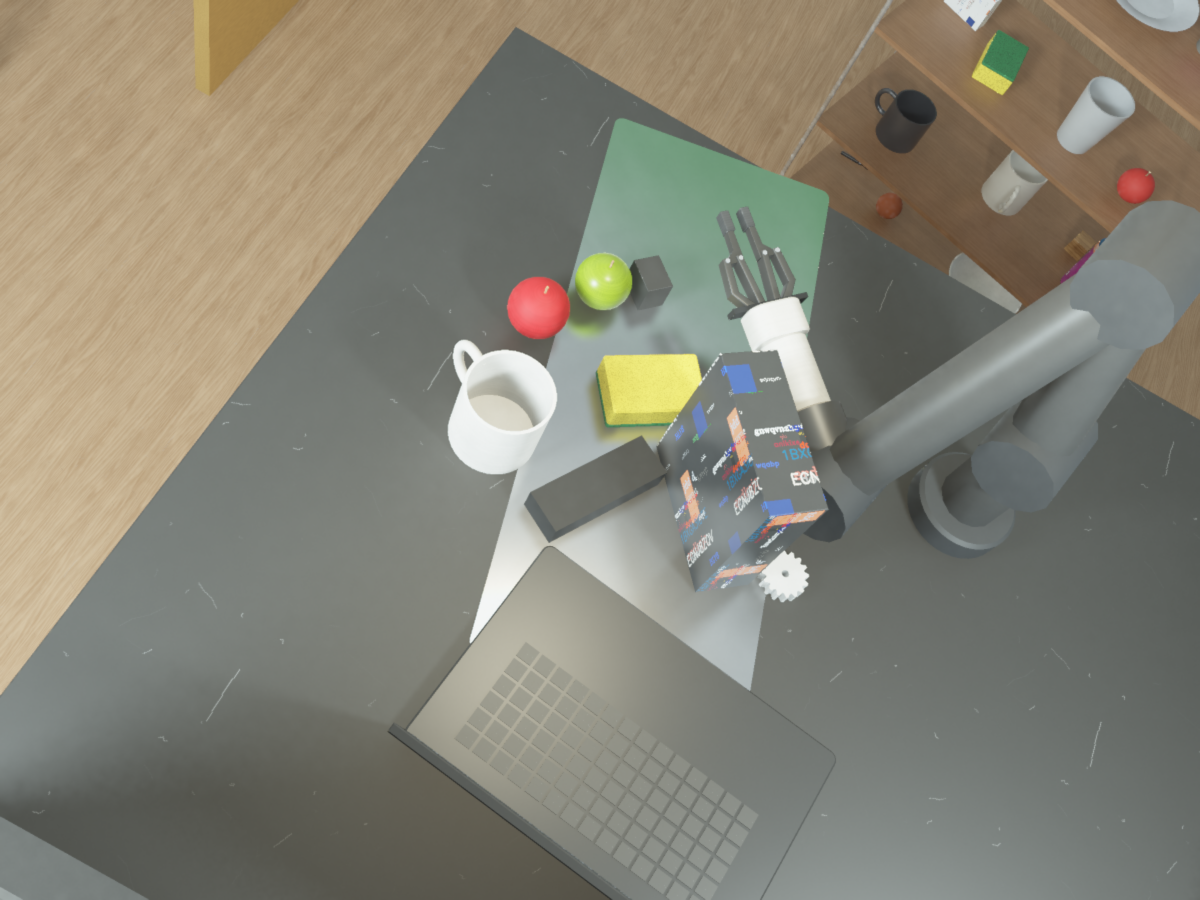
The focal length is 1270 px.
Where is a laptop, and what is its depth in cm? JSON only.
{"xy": [619, 745], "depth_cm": 114.8}
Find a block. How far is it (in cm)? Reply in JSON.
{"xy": [594, 488], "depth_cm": 123.5}
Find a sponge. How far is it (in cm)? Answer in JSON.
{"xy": [645, 388], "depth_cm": 129.4}
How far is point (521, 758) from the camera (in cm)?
112.0
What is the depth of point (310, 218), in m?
2.417
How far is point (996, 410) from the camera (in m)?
1.121
